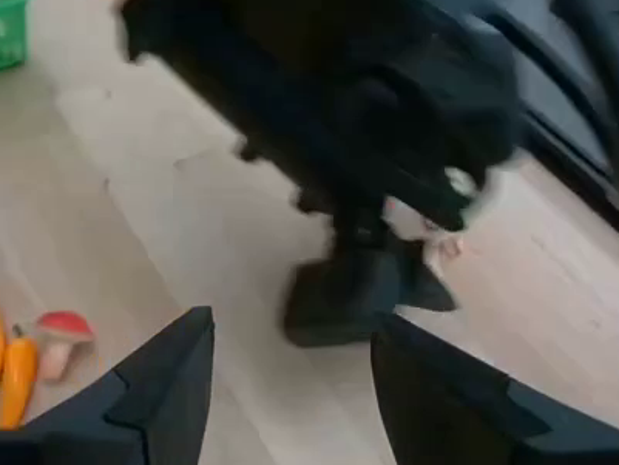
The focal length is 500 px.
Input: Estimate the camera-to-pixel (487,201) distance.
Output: Close to 381 millimeters.
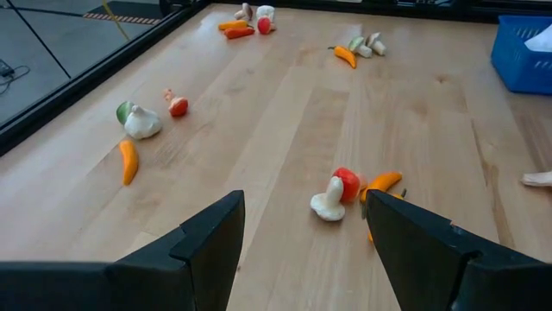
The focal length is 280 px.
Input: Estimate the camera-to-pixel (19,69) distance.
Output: Close to 2206 millimeters.
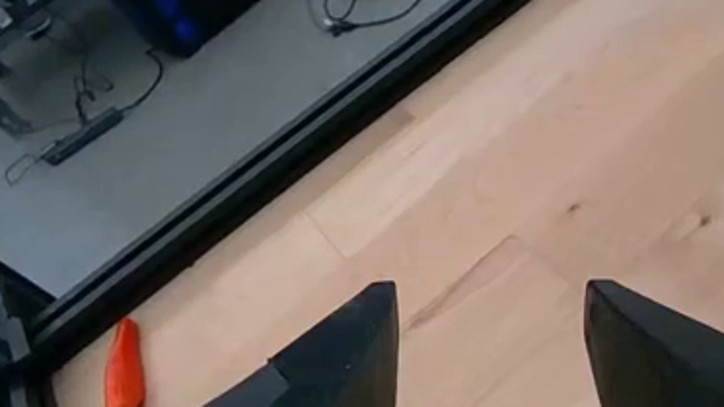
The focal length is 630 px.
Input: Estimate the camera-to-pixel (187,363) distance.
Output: Close to 293 millimeters.
